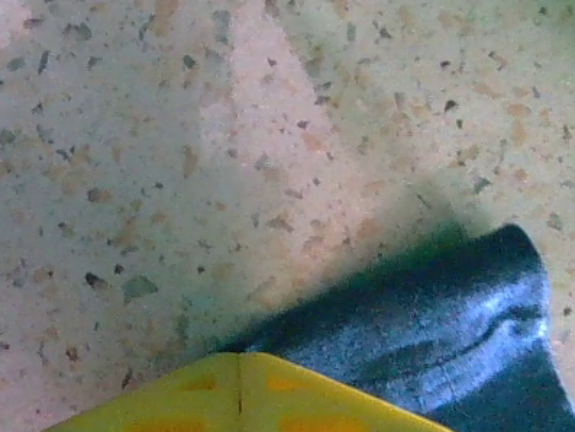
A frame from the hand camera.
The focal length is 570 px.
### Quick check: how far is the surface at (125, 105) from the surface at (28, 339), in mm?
40 mm

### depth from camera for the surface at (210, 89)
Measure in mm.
83 mm

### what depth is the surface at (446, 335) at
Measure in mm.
102 mm

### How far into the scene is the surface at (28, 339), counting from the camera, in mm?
87 mm

